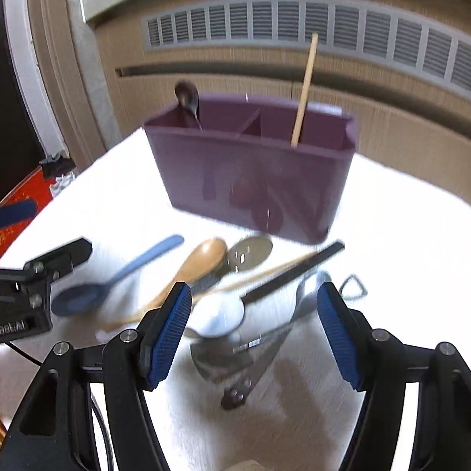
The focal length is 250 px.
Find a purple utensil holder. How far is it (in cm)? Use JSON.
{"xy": [255, 174], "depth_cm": 19.3}
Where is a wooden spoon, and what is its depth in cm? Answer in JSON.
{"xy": [195, 266], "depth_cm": 21.3}
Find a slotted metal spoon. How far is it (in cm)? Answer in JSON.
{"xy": [251, 252], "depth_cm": 23.0}
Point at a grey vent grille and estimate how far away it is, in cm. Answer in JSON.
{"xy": [335, 33], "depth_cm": 21.8}
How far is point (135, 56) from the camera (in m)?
0.386
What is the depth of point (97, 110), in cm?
49.8
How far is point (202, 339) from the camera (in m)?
0.176
